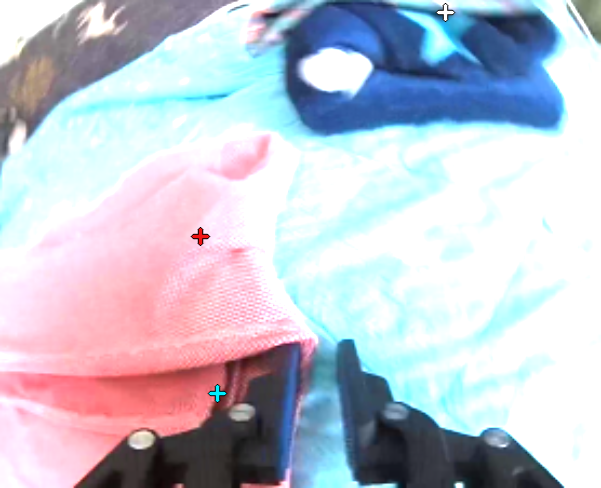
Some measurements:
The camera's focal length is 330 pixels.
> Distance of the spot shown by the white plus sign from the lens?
14.6 cm
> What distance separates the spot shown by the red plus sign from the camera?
14.9 cm
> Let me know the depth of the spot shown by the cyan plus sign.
11.2 cm
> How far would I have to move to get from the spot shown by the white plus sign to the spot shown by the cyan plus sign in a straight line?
23.0 cm
